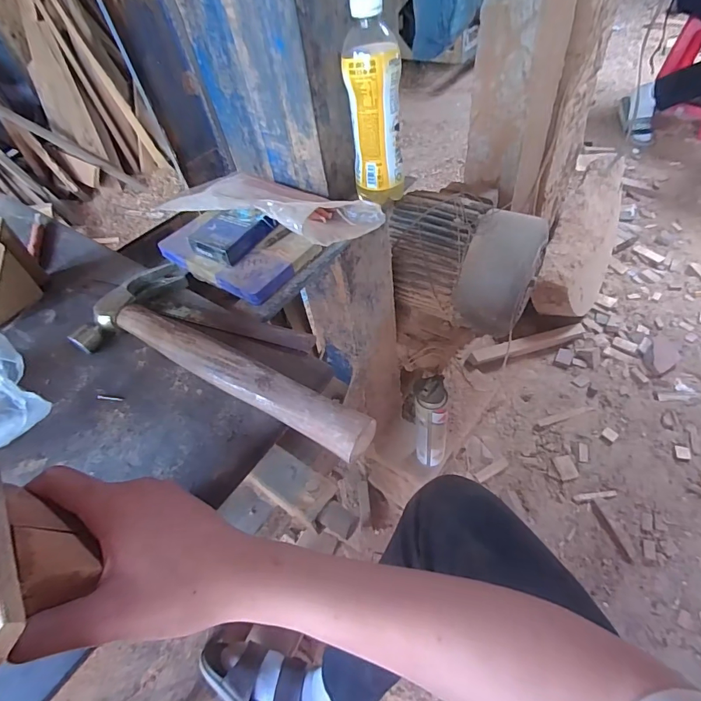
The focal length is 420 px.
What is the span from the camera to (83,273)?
0.519 m

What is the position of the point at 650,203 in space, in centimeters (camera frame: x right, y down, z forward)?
(125.8, -61.5, 178.2)

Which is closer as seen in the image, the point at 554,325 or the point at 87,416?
the point at 87,416

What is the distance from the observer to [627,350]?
1.269m

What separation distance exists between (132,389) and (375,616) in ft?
0.938

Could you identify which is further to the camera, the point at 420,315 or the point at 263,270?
the point at 420,315

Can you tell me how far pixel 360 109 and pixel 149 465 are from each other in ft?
1.352

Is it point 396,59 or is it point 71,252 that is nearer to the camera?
point 396,59

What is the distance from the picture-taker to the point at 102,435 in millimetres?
361

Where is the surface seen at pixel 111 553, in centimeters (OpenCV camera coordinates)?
(-13.1, 11.1, 23.3)

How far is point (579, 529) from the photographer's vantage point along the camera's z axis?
1002mm

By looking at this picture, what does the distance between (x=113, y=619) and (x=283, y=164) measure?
490mm

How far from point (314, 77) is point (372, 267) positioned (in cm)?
29.8

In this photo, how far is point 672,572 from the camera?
0.934m

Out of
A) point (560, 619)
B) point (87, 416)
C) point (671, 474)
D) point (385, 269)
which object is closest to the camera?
point (560, 619)

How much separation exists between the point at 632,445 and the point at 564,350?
329 millimetres

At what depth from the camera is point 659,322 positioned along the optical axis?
1341 millimetres

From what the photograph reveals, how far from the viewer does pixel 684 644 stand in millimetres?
862

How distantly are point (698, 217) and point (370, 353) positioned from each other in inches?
67.12

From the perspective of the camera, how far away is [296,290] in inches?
18.48

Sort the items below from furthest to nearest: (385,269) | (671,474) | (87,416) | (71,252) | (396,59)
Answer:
1. (671,474)
2. (385,269)
3. (71,252)
4. (396,59)
5. (87,416)

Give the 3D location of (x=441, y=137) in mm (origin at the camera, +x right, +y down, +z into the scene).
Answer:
(551, -1288, 2567)

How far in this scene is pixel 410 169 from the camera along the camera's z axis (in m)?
2.264
